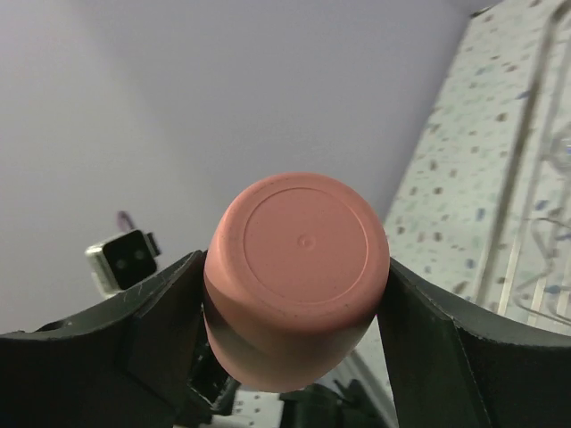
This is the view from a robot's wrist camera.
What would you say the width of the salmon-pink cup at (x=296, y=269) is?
5.3 centimeters.
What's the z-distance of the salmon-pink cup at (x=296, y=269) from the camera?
10.1 centimeters.
